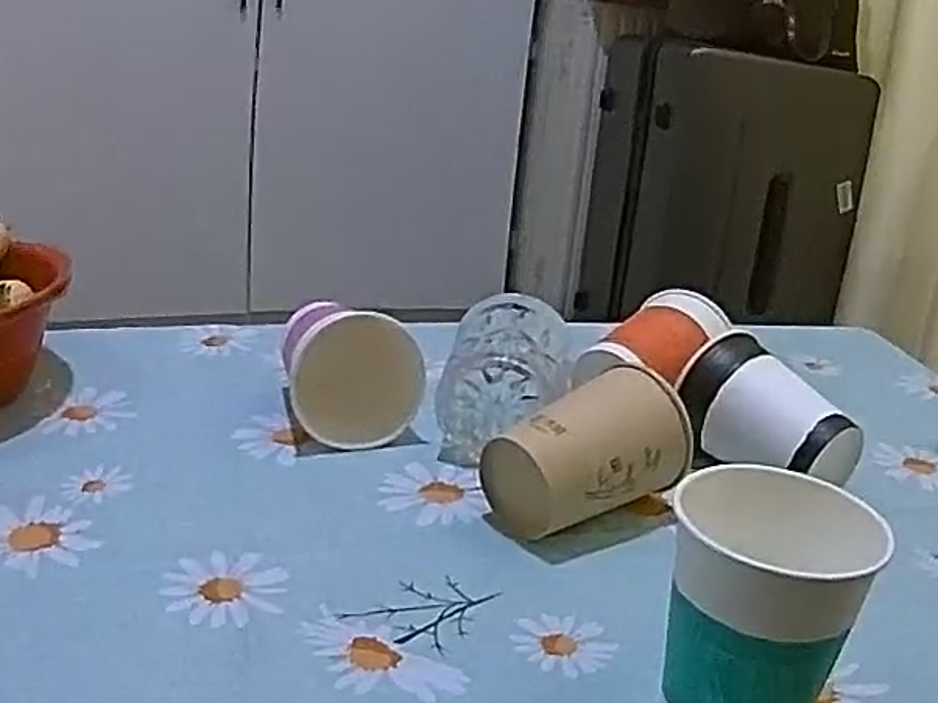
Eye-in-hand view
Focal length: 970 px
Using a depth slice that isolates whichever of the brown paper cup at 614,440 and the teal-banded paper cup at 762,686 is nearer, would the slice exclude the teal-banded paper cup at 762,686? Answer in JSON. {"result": "no"}
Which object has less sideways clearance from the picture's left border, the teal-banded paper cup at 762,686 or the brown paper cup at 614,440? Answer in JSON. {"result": "the brown paper cup"}
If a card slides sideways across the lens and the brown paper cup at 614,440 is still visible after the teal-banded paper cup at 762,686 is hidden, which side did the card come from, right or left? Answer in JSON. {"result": "right"}
